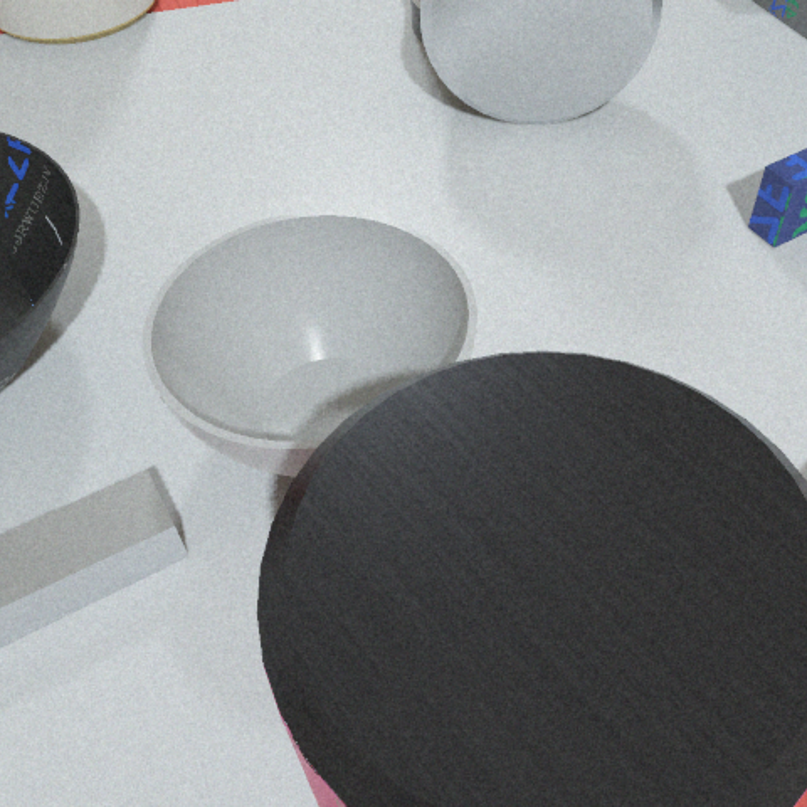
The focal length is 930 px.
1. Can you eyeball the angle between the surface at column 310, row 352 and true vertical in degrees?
47
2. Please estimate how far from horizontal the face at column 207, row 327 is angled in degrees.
62
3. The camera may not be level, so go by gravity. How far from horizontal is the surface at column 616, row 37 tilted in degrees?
90
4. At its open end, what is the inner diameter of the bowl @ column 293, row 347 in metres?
0.080
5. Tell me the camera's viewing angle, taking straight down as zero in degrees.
40
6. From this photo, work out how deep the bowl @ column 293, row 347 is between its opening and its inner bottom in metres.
0.037
